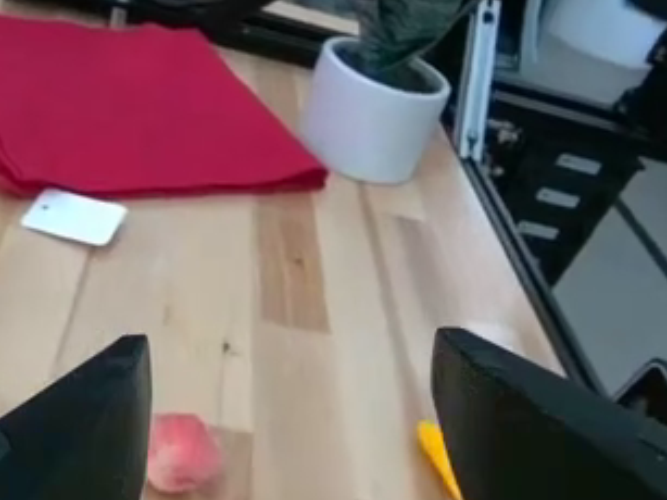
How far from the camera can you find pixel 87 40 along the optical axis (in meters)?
0.537

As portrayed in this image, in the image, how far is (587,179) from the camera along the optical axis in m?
0.773

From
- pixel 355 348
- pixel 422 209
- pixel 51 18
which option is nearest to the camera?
pixel 355 348

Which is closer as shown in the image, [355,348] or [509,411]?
[509,411]

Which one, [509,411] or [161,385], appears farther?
[161,385]

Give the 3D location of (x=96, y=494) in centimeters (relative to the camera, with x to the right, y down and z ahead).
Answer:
(-2.6, 2.7, 7.5)

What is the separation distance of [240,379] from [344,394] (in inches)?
2.06

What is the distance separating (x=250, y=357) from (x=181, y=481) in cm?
9.2

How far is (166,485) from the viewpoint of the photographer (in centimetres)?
25.9

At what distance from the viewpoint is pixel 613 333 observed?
2.175 metres

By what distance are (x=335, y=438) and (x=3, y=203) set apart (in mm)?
216

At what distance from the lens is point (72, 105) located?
45.2 cm

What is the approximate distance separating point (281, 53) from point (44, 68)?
0.249 meters

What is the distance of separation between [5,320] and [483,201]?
38.2 centimetres

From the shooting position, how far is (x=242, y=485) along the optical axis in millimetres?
283

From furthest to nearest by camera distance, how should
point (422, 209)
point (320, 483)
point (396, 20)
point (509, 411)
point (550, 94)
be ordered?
point (550, 94), point (422, 209), point (396, 20), point (320, 483), point (509, 411)

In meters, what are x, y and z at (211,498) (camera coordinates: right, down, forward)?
(-0.048, 0.098, 0.273)

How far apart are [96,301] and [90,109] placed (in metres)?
0.178

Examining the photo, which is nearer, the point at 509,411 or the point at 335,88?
the point at 509,411

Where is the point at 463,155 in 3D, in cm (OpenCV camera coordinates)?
(10.8, -8.1, 62.5)

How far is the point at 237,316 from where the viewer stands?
1.186 ft

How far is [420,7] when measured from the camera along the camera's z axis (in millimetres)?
464

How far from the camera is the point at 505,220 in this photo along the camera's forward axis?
1.823ft
